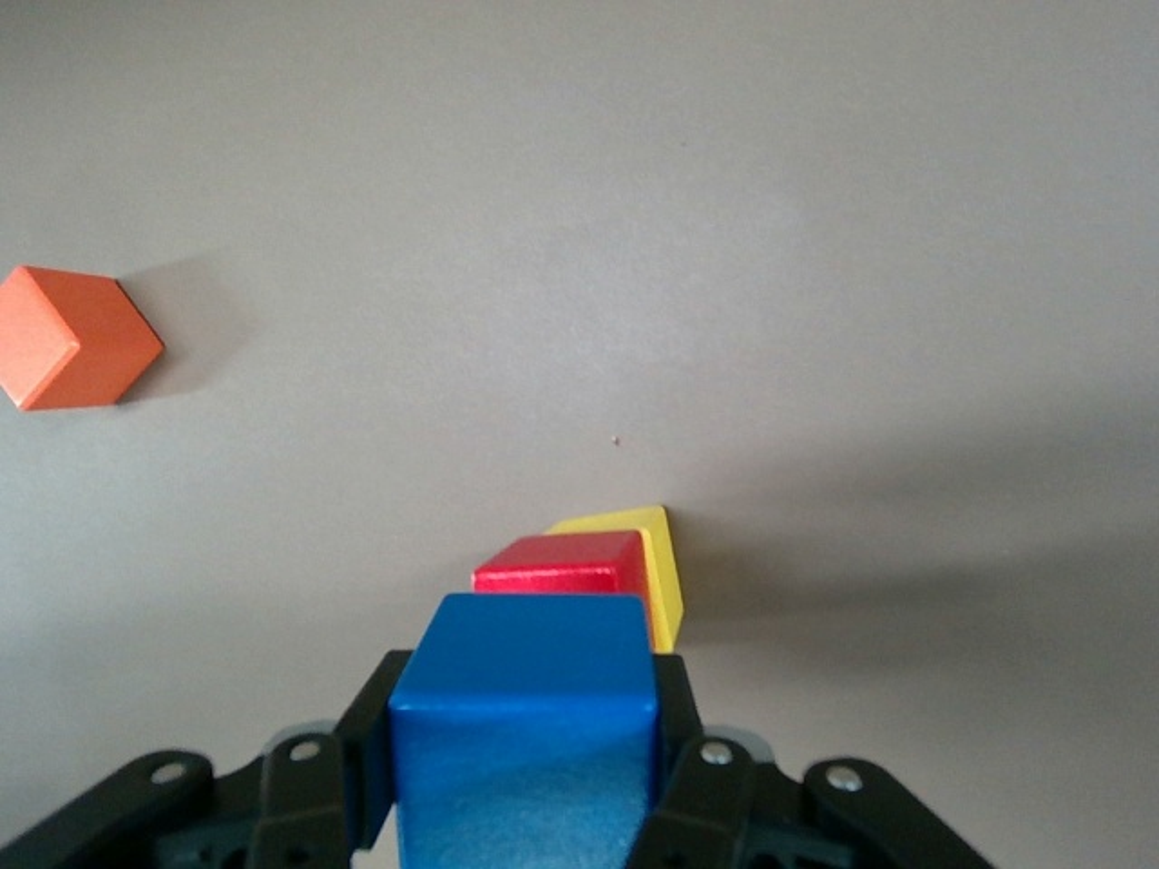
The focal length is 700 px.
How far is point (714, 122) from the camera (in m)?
0.287
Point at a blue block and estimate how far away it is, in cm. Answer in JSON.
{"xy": [526, 706], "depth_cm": 13.2}
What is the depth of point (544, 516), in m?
0.319
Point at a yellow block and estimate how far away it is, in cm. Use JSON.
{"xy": [665, 580], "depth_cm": 27.6}
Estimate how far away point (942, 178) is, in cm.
27.0
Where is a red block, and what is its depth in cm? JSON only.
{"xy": [602, 562], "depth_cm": 19.8}
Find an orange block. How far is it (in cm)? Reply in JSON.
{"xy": [78, 343], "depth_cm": 31.7}
